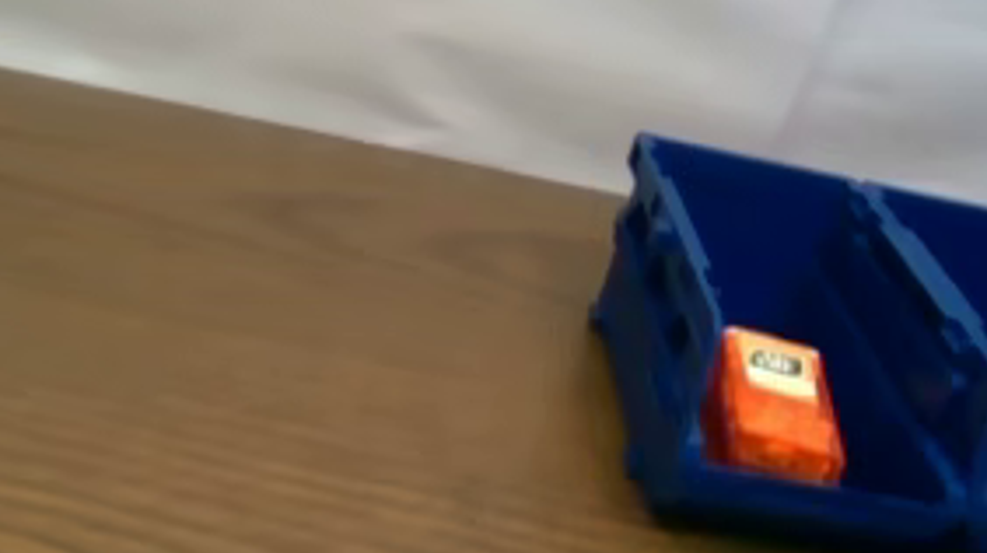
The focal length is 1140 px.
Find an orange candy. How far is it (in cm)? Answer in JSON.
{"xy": [771, 425], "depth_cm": 37.6}
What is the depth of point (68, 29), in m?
0.60
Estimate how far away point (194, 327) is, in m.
0.44
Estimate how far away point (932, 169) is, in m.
0.59
